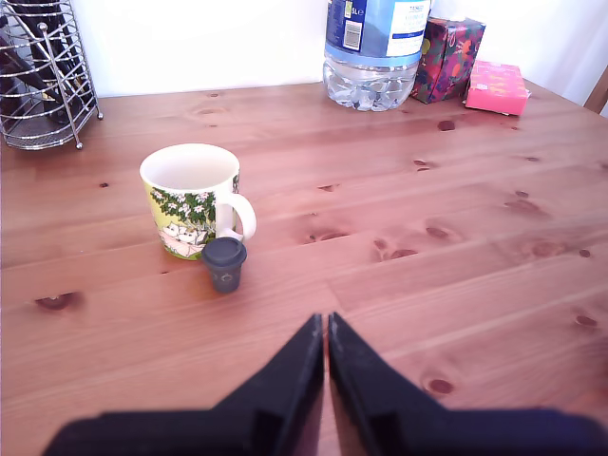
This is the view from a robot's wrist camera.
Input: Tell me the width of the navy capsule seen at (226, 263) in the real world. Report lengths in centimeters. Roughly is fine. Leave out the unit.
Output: 3
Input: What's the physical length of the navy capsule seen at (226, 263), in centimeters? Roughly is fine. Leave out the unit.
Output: 4
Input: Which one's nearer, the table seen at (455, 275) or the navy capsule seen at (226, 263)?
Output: navy capsule
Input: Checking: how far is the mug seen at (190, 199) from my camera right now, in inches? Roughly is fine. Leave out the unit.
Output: 12
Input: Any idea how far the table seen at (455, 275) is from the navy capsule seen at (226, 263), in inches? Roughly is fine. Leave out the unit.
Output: 8
